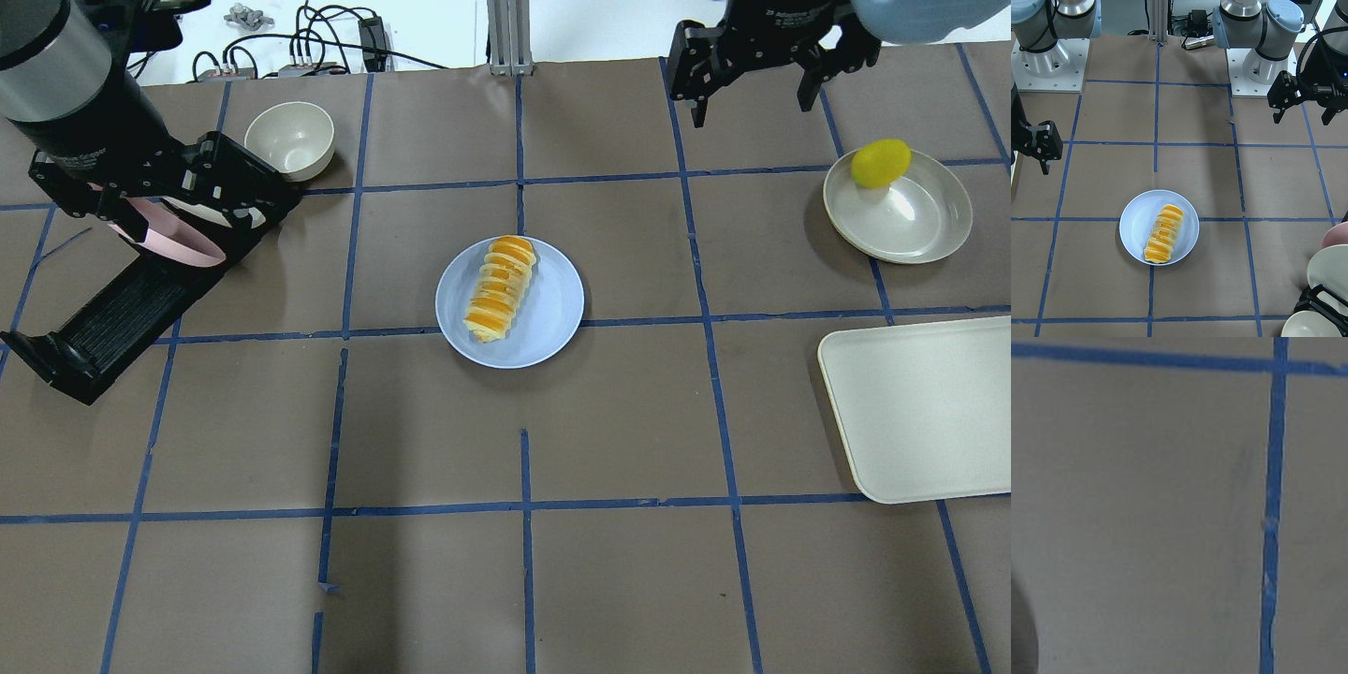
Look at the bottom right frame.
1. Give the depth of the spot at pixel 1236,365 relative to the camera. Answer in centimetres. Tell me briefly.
The depth of the spot at pixel 1236,365 is 47.2 centimetres.
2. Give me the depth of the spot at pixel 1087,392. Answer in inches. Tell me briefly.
The camera sees the spot at pixel 1087,392 at a depth of 18.6 inches.
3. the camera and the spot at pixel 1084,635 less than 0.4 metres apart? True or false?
False.
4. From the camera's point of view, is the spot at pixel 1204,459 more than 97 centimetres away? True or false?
False.
